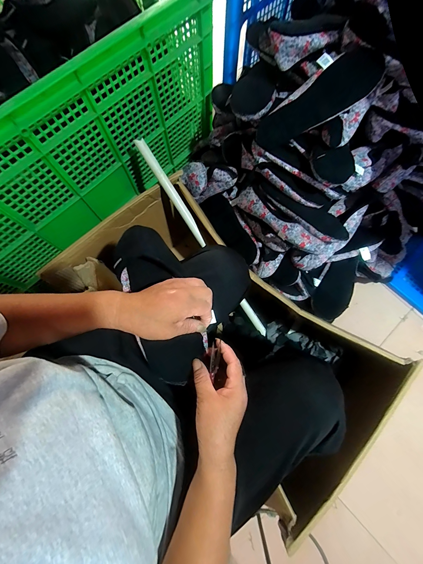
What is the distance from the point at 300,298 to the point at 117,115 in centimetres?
65.6

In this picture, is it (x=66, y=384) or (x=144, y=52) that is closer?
(x=66, y=384)

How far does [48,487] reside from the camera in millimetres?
207

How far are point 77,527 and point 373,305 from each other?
937 mm

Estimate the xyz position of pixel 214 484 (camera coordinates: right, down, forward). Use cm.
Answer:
(0.4, 23.8, 28.9)

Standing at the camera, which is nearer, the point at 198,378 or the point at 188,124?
the point at 198,378

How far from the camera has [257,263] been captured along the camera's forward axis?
64.8 centimetres

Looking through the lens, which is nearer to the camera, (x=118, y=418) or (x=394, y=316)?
(x=118, y=418)

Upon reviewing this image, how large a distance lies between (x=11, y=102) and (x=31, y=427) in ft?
1.597

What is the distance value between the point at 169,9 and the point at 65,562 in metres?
0.808

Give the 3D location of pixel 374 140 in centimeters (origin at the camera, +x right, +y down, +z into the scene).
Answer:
(40.4, -35.0, 60.9)

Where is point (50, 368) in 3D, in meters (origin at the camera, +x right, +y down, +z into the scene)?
(-0.177, 0.095, 0.270)

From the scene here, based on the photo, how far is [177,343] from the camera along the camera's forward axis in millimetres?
371

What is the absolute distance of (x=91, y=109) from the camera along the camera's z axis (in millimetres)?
507

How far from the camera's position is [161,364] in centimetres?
36.5

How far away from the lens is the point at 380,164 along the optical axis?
609mm

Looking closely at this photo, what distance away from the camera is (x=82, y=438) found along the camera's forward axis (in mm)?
259

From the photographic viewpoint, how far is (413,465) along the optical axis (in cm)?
78.6

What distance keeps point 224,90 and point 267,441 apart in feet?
2.777

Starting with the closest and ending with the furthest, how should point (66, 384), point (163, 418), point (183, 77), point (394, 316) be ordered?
1. point (66, 384)
2. point (163, 418)
3. point (183, 77)
4. point (394, 316)

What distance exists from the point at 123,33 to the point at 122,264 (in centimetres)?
43.5

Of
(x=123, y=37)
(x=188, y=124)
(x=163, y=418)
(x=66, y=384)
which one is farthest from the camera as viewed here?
(x=188, y=124)

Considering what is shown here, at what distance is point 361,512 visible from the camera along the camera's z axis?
78.8 centimetres
